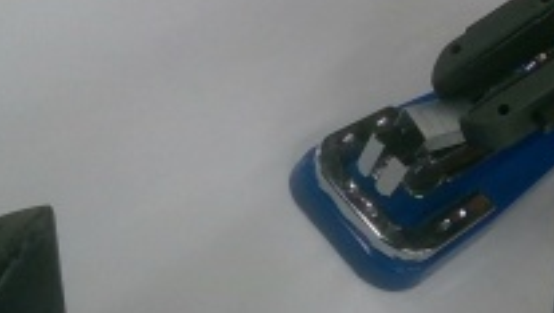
If you stretched a string from the spot at pixel (175, 191) straight to the stapler @ (394, 226), how long would it be? In mm, please. Leave out the unit.
=> 73
Camera distance of the stapler @ (394, 226)? In mm, please. Leave out the unit.
=> 184
I'd like the distance from the camera to the spot at pixel (78, 185). In mm, please. Leave out the unit.
=> 186
camera to the spot at pixel (103, 185) distance pls
In mm, please. Leave out the unit.
=> 188
depth of the spot at pixel (95, 60)
In mm, please. Leave out the unit.
=> 223
From the camera, how far is the spot at pixel (44, 169)? In mm, please. Leave out the unit.
=> 187
